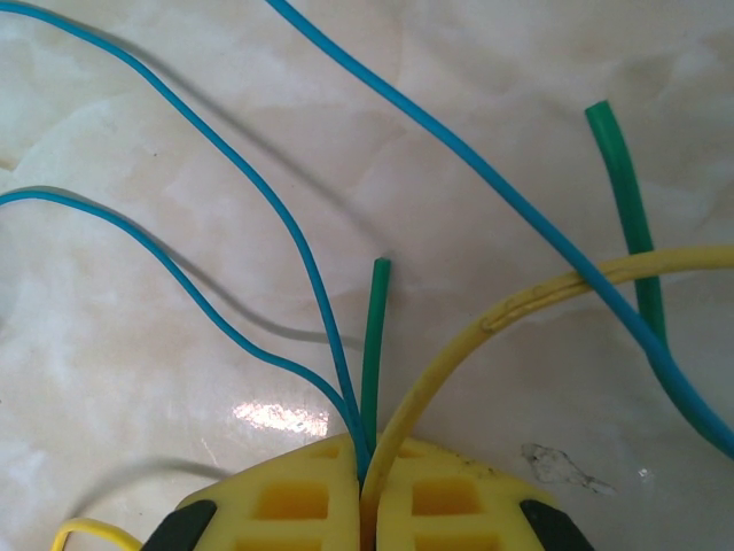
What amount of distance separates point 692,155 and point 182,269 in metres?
0.096

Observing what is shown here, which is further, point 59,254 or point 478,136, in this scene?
point 59,254

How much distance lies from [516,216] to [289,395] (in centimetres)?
5.7

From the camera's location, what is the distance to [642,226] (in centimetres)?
6.3

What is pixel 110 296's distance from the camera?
0.104 metres

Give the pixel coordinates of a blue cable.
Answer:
(241, 163)

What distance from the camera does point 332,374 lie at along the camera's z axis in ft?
0.300

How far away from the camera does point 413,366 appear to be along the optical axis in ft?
0.285

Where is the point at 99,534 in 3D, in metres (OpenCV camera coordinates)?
(-0.068, 0.065, 0.114)

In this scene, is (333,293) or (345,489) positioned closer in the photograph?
(345,489)

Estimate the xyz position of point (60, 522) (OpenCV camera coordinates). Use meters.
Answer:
(-0.082, 0.064, 0.119)

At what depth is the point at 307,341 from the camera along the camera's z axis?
0.302 ft

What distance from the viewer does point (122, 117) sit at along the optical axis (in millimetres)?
96

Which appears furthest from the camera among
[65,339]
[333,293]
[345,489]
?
[65,339]

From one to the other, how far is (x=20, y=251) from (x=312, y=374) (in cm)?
8.0

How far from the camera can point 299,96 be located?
8.5 centimetres

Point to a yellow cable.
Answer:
(482, 334)

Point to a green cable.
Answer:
(373, 334)

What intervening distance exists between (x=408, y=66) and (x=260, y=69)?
0.029 m

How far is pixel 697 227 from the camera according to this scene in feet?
0.233
